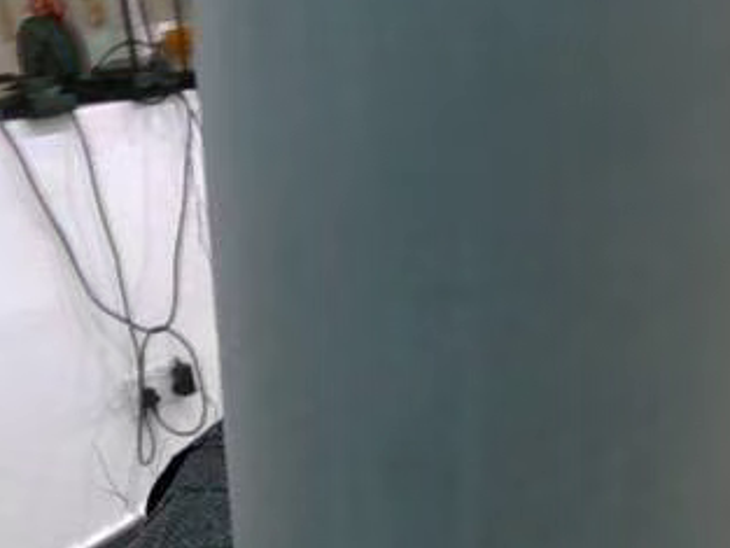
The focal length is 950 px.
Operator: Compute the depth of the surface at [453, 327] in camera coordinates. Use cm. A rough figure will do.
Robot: 5
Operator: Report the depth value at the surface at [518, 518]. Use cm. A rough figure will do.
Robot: 5
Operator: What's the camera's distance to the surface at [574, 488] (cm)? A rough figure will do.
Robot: 5
